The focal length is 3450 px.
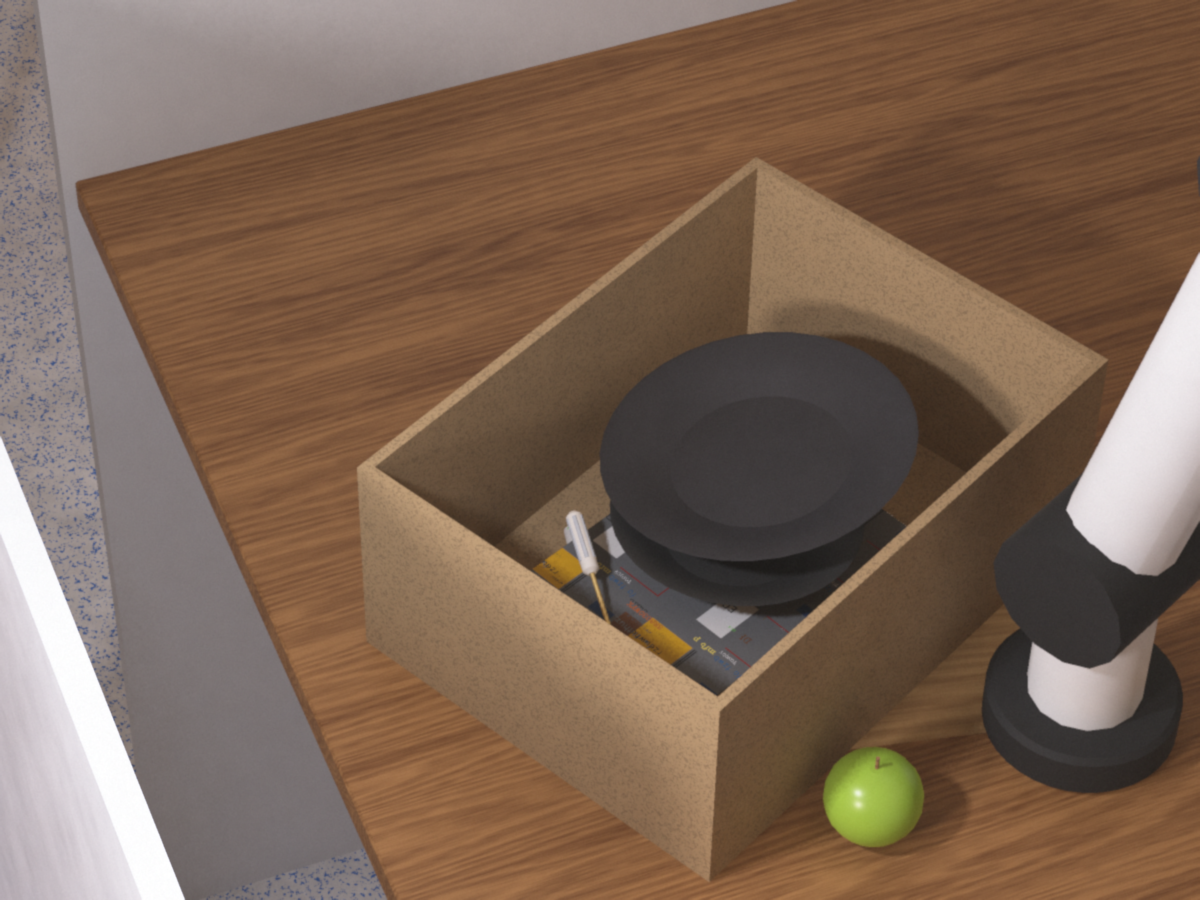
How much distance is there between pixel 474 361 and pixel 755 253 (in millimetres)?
221

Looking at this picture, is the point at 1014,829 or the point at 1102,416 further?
the point at 1102,416

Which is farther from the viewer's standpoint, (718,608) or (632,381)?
(632,381)

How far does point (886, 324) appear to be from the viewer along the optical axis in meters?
2.397

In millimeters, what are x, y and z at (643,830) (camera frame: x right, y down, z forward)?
(28, 243, 2204)

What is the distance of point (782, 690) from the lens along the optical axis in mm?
2120

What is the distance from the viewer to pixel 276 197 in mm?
2622

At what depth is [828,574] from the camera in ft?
7.363

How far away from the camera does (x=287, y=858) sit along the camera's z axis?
10.901ft

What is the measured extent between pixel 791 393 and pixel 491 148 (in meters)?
0.439

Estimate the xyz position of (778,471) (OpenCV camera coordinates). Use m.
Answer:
(0.118, 0.014, 2.286)

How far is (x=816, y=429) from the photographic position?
230.8 centimetres

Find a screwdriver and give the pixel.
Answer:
[585,553]

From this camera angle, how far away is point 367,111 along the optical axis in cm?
269.2

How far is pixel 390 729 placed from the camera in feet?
7.433

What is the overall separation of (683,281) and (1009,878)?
1.590 ft

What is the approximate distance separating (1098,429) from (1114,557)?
0.376m

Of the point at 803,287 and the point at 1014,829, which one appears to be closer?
the point at 1014,829
